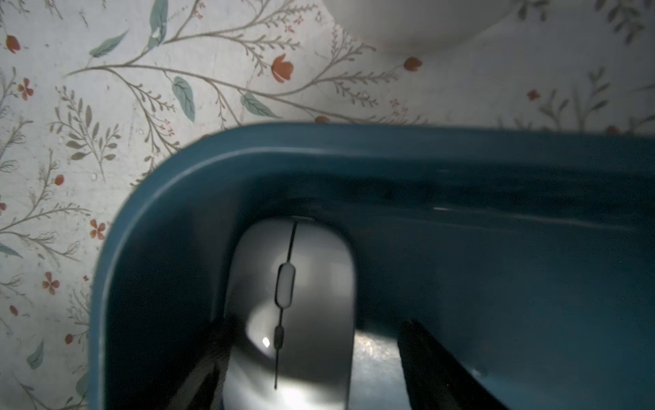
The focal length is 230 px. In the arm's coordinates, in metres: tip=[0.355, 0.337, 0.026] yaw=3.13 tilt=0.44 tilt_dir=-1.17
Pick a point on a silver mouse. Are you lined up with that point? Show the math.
Silver mouse: at (290, 301)
Spot straight below the gripper: (319, 332)
Error right in the picture ≈ -0.010 m
Error up in the picture ≈ 0.015 m
Picture right, in the arm's axes = (cos(yaw), sin(yaw)) = (cos(3.13), sin(3.13)) = (-1.000, 0.012)
Picture up, in the arm's axes = (-sin(yaw), cos(yaw)) = (-0.012, -1.000)
Move = error right × picture right + error up × picture up = -0.010 × (-1.000, 0.012) + 0.015 × (-0.012, -1.000) = (0.010, -0.015) m
Target = tip + move = (0.355, 0.337) + (0.010, -0.015) = (0.365, 0.322) m
Distance to move = √(0.010² + (-0.015)²) = 0.018 m
Lined up (within 0.02 m)? 0.018 < 0.02, so yes
